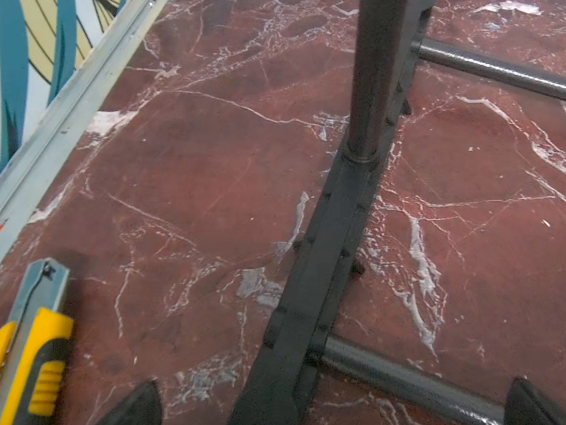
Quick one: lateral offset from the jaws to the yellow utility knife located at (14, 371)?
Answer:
Left by 0.135 meters
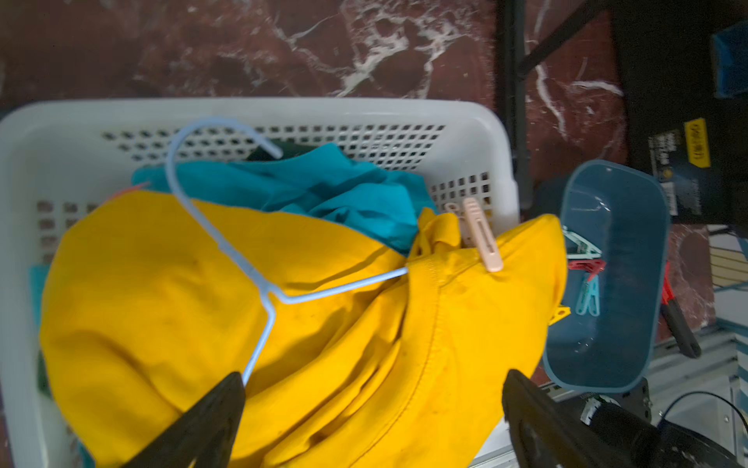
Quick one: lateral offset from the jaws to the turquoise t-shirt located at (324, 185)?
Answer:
Left by 0.040 meters
